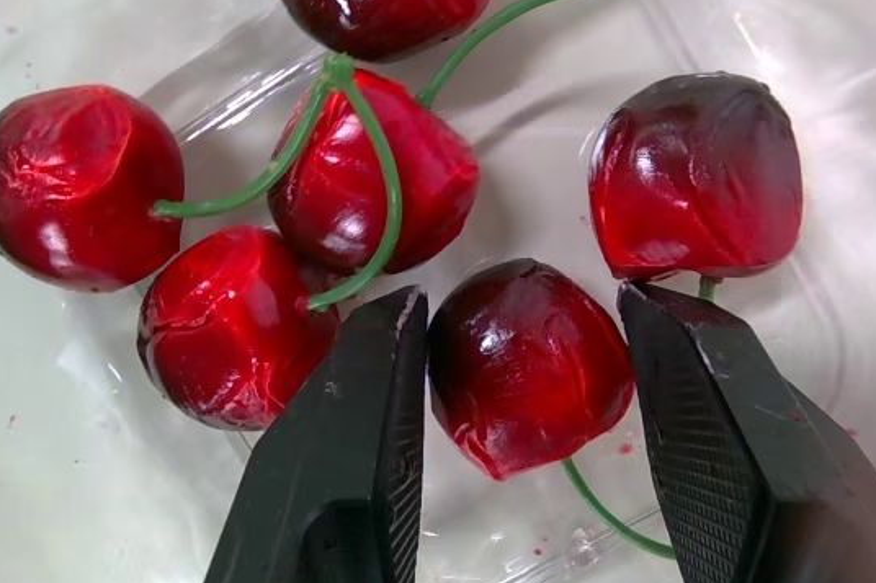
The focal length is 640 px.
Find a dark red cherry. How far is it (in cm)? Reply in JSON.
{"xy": [528, 368], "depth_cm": 9.0}
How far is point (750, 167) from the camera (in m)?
0.085
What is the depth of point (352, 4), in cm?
9.2
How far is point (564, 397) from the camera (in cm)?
9.0
